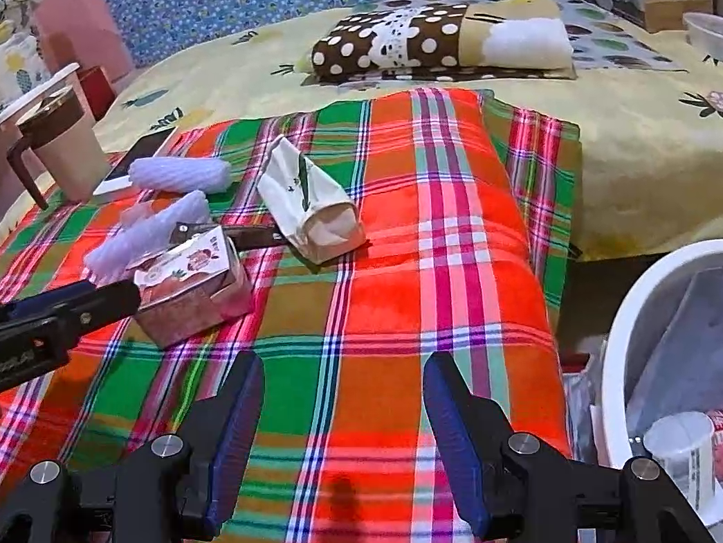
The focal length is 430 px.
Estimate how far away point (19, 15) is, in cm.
83.7
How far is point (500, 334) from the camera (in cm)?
20.3
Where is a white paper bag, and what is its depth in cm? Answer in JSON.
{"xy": [313, 209], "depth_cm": 25.2}
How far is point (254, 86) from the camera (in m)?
0.86
